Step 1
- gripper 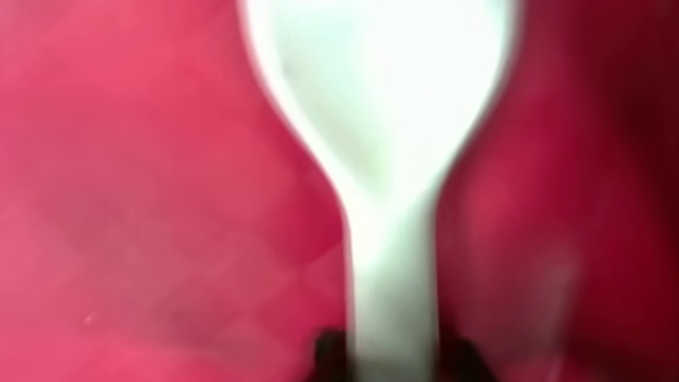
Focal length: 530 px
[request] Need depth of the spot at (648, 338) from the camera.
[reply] Around 0.09 meters.
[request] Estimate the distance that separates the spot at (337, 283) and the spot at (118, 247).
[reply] Around 0.04 meters.
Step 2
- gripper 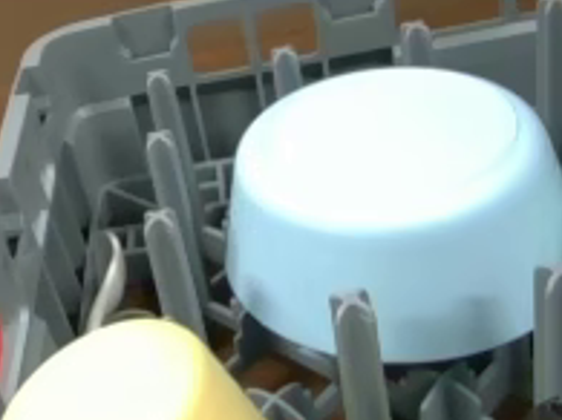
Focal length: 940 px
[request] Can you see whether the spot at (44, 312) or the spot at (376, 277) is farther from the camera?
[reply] The spot at (44, 312).
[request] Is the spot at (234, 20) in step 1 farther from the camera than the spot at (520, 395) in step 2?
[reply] No.
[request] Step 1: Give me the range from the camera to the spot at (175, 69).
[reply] Around 0.08 meters.
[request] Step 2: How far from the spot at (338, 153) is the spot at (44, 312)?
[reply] Around 0.12 meters.
